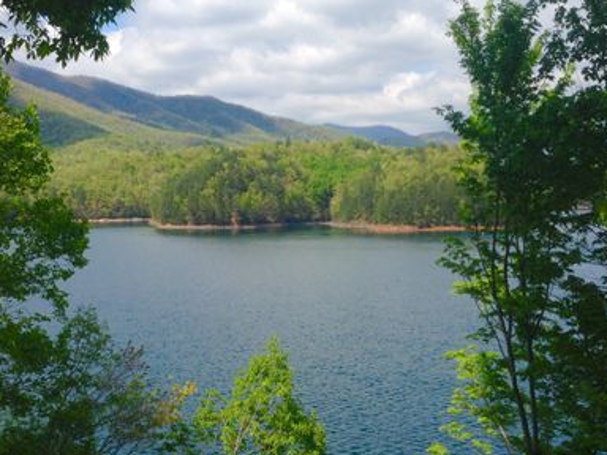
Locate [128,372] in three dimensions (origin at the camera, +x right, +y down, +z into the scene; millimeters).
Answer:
(-5164, 4270, 19016)

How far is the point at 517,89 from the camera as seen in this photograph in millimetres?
16539

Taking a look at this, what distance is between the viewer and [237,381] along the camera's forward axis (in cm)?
2100

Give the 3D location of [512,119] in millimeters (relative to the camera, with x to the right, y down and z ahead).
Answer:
(5164, -2674, 15794)

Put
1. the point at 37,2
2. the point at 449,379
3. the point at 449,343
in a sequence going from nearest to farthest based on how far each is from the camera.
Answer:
the point at 37,2
the point at 449,379
the point at 449,343

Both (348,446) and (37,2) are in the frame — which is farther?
(348,446)

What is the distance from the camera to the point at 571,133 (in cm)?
1442

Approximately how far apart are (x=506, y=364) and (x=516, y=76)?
25.5 ft

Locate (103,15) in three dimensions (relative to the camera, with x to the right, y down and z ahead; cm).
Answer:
(-253, -269, 800)

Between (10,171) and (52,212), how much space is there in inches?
81.3

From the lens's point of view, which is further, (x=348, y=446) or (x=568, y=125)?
(x=348, y=446)

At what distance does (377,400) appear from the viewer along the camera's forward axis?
42.7 meters

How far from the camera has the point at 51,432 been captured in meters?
17.1

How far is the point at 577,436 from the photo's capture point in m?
15.4

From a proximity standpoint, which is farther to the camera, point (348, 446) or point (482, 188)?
point (348, 446)

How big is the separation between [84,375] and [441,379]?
33248 millimetres

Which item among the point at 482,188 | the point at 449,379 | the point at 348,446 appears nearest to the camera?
the point at 482,188

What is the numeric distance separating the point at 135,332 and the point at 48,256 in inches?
1735

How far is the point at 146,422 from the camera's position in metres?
17.9

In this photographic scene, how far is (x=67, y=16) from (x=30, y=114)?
1357cm

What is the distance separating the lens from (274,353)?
21.4 meters

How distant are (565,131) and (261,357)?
1191 cm

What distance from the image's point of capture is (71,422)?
17.0 meters
